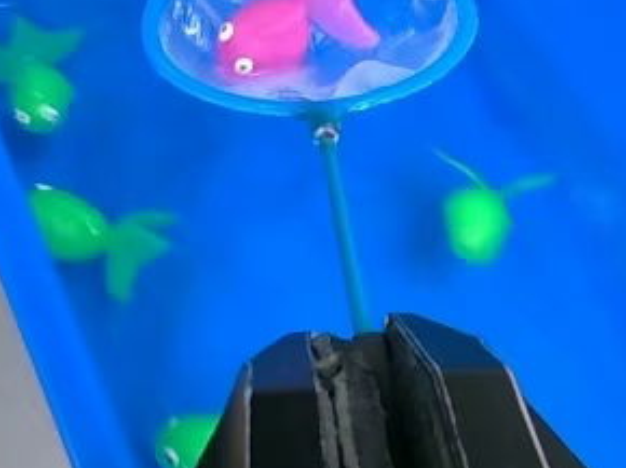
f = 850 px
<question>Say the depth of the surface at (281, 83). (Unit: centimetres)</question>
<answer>19.6 cm.</answer>
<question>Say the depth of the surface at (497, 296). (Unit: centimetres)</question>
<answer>23.9 cm.</answer>
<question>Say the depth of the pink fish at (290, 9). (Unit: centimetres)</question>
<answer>20.3 cm.</answer>
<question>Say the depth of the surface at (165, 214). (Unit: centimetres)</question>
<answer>23.2 cm.</answer>
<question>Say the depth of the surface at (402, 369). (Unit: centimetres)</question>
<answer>7.9 cm.</answer>
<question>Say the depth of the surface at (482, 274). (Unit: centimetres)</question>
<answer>24.1 cm.</answer>
